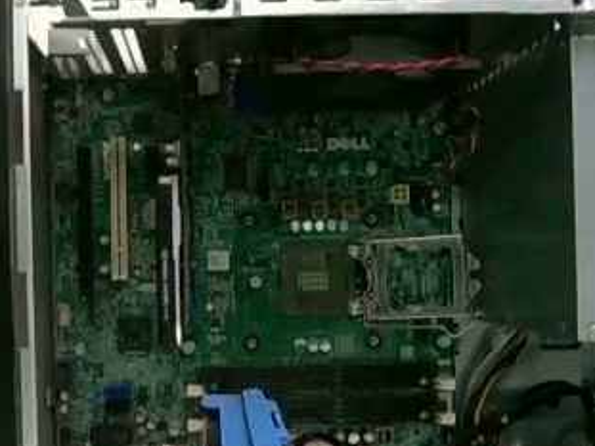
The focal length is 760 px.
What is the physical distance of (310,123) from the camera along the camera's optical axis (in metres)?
0.469

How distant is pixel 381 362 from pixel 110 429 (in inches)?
6.64

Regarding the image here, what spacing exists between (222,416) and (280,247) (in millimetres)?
246

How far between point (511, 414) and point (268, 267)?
174mm

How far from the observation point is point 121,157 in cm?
44.4

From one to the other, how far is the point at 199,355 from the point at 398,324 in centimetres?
12.1

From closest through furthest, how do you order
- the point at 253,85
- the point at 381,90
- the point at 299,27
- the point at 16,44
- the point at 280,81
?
the point at 16,44 < the point at 299,27 < the point at 280,81 < the point at 381,90 < the point at 253,85

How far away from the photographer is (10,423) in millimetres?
292

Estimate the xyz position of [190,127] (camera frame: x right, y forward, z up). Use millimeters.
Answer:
(-66, 460, 58)

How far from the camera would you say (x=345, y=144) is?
472 mm

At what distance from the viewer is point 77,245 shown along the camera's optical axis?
1.467ft

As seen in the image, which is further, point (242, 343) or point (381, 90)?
point (242, 343)

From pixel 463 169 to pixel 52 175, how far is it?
251 mm

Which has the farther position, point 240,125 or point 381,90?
point 240,125

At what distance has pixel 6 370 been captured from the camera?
0.293m

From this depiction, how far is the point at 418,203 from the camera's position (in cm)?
47.4

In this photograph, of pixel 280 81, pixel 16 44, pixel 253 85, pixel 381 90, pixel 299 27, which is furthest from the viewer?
pixel 253 85

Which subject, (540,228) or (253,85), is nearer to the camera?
(540,228)

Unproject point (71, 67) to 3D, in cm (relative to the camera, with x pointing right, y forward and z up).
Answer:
(-12.6, 41.7, 8.7)

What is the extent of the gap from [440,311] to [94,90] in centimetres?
24.9

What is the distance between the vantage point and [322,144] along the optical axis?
470 millimetres

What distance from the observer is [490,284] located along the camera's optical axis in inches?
17.14

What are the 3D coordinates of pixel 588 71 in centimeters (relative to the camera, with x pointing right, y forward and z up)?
(12.4, 34.4, 6.4)
